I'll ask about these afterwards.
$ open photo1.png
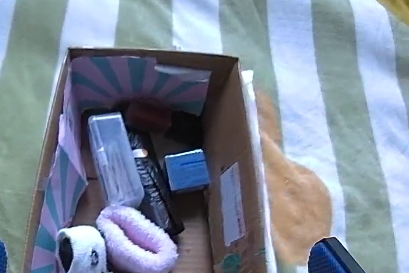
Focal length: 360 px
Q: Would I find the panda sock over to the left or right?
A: left
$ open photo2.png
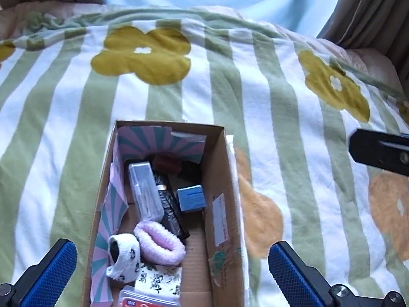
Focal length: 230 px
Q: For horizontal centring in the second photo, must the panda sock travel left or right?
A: right
